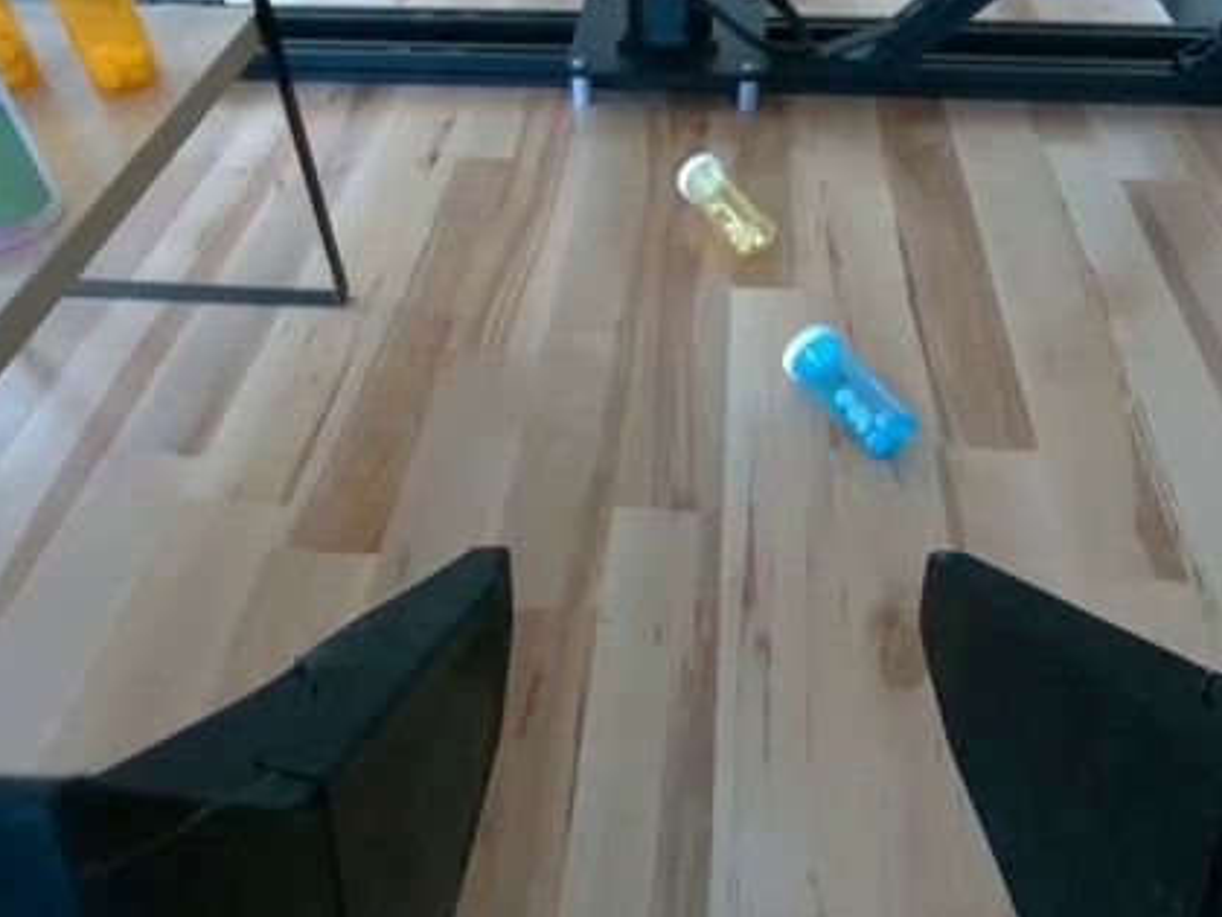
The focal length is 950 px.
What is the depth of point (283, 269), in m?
0.495
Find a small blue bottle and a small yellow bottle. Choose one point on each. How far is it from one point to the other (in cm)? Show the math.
Small blue bottle: at (871, 414), depth ≈ 39.9 cm
Small yellow bottle: at (705, 181), depth ≈ 51.1 cm
Offset in the image plane ≈ 14.3 cm
Depth offset = 51.1 - 39.9 = 11.2 cm
Distance = sqrt(offset in the image plane^2 + depth offset^2) = sqrt(14.3^2 + 11.2^2) = 18.2 cm
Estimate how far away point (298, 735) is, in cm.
6.3
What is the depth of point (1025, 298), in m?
0.471
